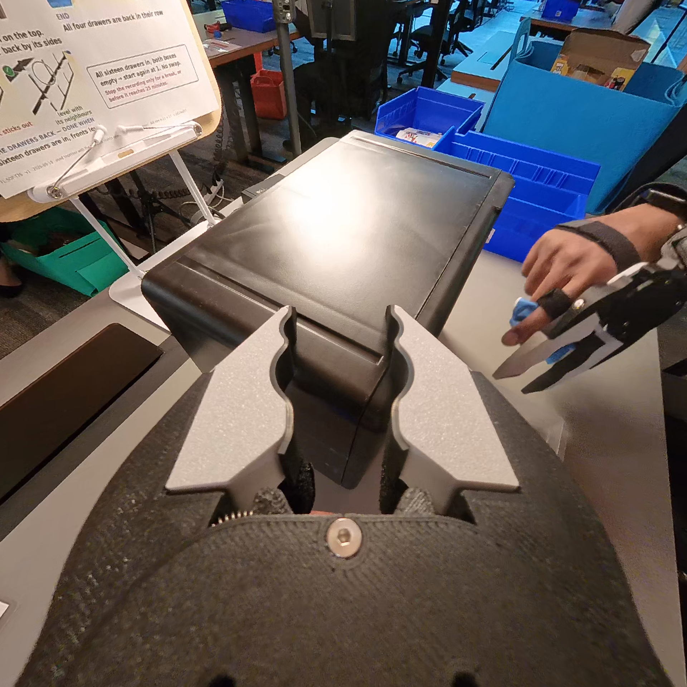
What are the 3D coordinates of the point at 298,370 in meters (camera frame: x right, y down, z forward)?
(-0.022, 0.013, 0.139)

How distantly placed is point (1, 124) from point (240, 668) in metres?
0.441

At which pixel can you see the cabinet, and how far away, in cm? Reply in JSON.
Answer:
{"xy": [334, 238], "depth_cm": 18.7}

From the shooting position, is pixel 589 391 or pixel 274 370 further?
pixel 589 391

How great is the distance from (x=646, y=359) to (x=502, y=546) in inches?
21.40

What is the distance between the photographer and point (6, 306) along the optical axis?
1.404 m

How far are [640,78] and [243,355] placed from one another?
1282 millimetres

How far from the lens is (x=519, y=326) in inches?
11.37

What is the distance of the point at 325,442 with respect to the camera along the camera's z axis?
0.574ft

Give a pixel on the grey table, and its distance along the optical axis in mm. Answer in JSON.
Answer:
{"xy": [494, 297], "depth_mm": 465}

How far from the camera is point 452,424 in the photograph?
0.076 m

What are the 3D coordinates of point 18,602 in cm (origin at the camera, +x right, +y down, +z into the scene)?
(-27.1, 21.6, 24.0)

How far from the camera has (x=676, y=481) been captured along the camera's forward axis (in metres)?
0.339

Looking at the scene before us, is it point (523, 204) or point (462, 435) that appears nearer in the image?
point (462, 435)

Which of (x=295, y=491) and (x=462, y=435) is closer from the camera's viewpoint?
(x=462, y=435)

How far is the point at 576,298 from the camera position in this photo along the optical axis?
0.252 m

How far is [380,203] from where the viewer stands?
21.2 centimetres

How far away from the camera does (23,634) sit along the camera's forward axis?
230 millimetres

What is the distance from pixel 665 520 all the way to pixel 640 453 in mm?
67
